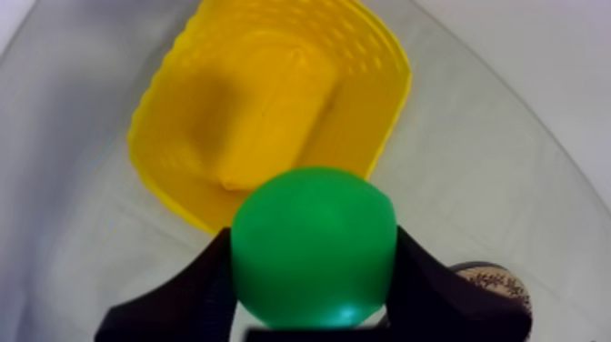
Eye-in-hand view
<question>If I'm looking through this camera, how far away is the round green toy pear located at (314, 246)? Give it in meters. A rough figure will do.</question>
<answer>About 0.11 meters.</answer>
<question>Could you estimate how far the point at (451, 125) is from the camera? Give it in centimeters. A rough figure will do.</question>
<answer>42 centimeters or so.</answer>
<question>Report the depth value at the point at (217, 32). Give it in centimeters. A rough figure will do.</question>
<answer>Roughly 30 centimeters.</answer>
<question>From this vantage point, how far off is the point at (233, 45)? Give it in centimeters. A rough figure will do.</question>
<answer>Looks like 35 centimeters.</answer>
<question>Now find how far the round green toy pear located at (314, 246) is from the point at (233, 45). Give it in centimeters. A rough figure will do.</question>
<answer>Around 30 centimeters, point to point.</answer>
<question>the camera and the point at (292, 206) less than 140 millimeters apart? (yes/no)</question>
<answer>yes</answer>
